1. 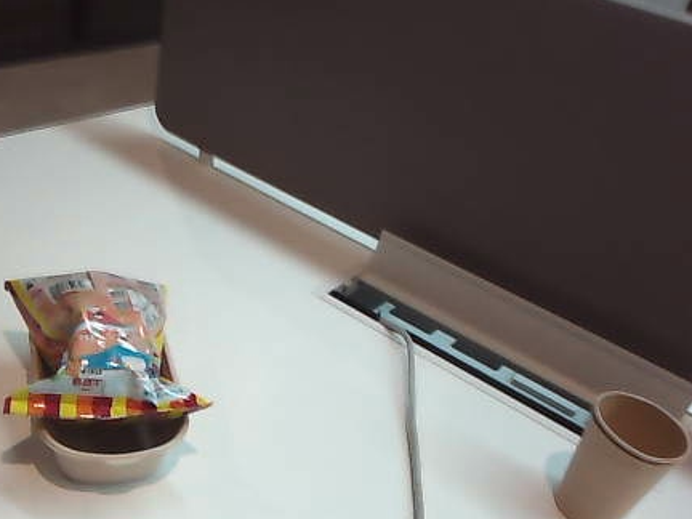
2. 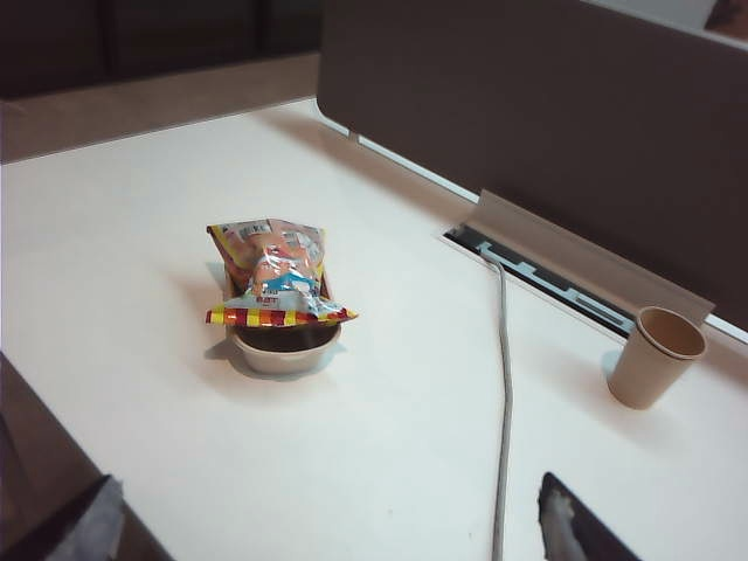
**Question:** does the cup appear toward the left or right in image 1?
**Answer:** right

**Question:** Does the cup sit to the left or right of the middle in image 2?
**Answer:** right

